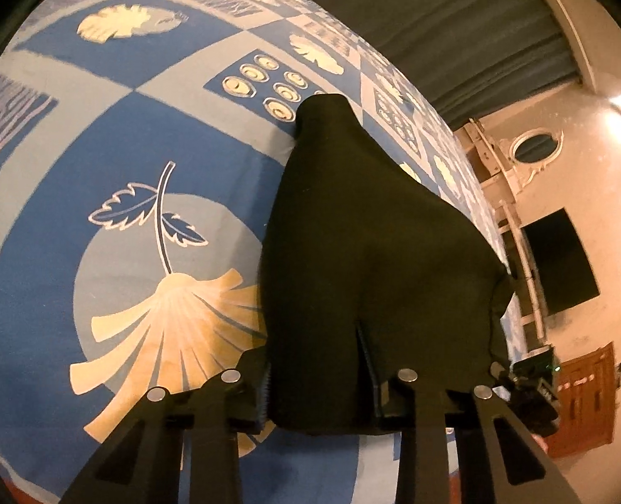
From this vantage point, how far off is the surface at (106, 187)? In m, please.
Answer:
0.10 m
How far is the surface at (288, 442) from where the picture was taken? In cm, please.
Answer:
10 cm
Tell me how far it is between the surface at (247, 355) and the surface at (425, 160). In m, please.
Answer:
0.53 m
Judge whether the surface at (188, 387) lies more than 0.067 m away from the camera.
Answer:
yes
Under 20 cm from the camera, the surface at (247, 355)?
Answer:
yes
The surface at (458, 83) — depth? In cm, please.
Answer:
207 cm
